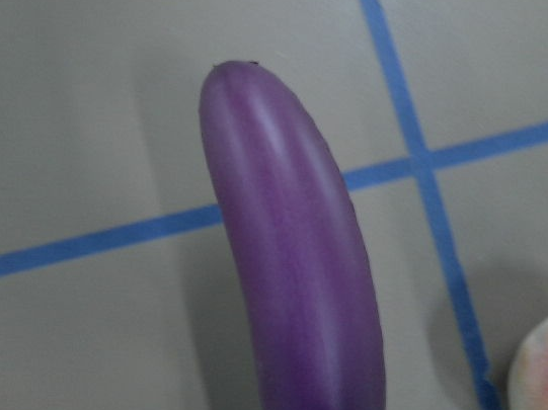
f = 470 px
Give me the range from the camera to pixel [119, 49].
A: 36 cm B: 51 cm C: 25 cm
Answer:
C: 25 cm
Work out how far pixel [286, 28] is from pixel [23, 366].
A: 22 cm B: 202 cm C: 46 cm D: 96 cm
Answer:
A: 22 cm
How far apart are pixel [9, 205] and pixel [128, 144] in real space, point to point?
A: 7 cm B: 4 cm
Answer:
A: 7 cm
Need depth of pixel [9, 205] from the camera.
A: 58 cm B: 25 cm C: 38 cm D: 90 cm
Answer:
B: 25 cm
Distance from camera to pixel [286, 28]: does it exceed 50 cm?
A: No B: Yes
Answer:
A: No
